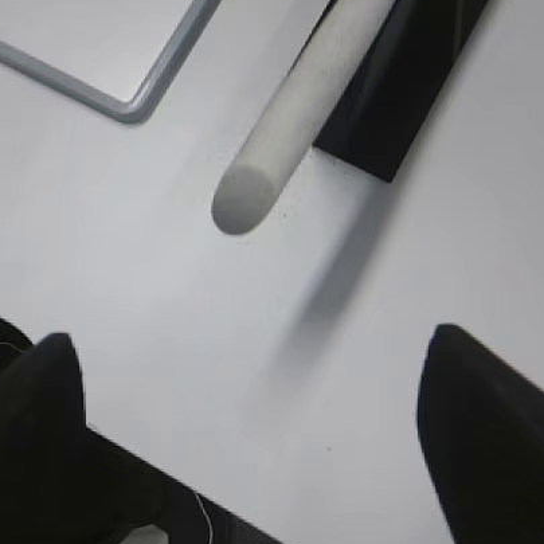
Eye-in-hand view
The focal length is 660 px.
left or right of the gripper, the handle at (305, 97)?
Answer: It's right for the handle at (305, 97).
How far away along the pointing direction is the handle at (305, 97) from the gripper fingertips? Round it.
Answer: 0.10 meters from the fingertips.
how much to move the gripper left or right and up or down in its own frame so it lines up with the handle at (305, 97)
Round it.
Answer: Shift 0.02 meters right and 0.03 meters up.
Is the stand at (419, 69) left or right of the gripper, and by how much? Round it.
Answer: That's 0.09 meters right.
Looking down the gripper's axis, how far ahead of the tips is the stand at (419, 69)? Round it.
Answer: I'd say 0.25 meters.
